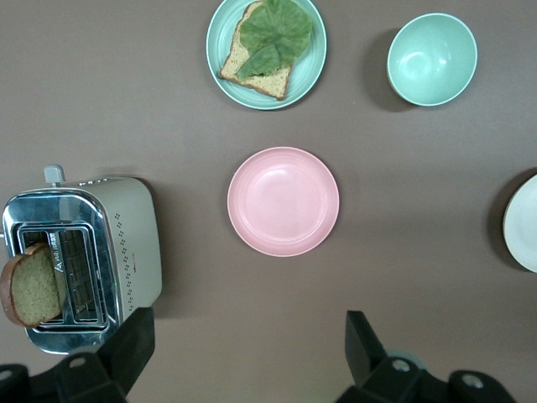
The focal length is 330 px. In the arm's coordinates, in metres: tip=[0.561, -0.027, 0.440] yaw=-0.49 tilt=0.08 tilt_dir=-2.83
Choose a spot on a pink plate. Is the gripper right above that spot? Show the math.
Pink plate: at (284, 201)
Going straight down, the gripper lands at: (278, 204)
Offset right in the image: about 0.009 m
Offset up in the image: about 0.004 m
Image right, in the arm's axes = (cos(yaw), sin(yaw)) = (cos(-0.49), sin(-0.49)) = (0.882, -0.471)
Image up, in the arm's axes = (-sin(yaw), cos(yaw)) = (0.471, 0.882)
Move = offset right * image right + offset up * image up = 0.009 * (0.882, -0.471) + 0.004 * (0.471, 0.882) = (0.010, -0.001) m
Goal = tip + move = (0.561, -0.027) + (0.010, -0.001) = (0.571, -0.028) m
Distance to move = sqrt(0.010^2 + (-0.001)^2) = 0.010 m
Lined up (within 0.02 m)? 0.010 < 0.02, so yes
